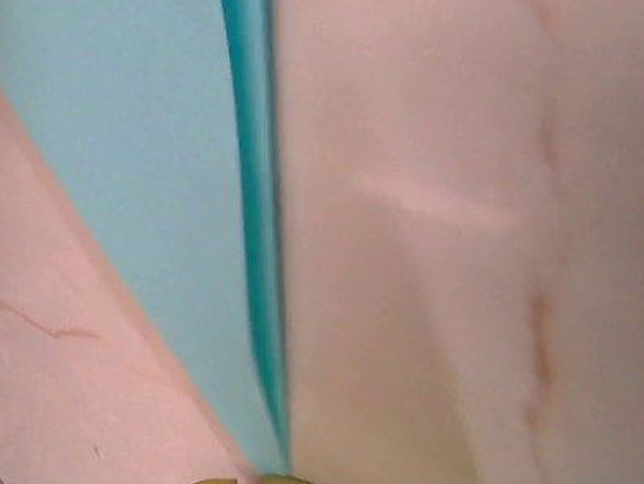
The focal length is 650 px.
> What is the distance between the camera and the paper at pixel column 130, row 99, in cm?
It's roughly 8.2 centimetres from the lens.
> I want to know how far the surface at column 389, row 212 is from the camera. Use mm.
63 millimetres or so.
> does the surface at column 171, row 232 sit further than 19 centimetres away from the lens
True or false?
False.
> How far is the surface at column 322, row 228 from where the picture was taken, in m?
Around 0.069 metres.
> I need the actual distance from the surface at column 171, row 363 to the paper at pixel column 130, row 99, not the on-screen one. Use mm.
Around 40 millimetres.
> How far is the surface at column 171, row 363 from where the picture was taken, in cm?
It's 9.7 centimetres away.
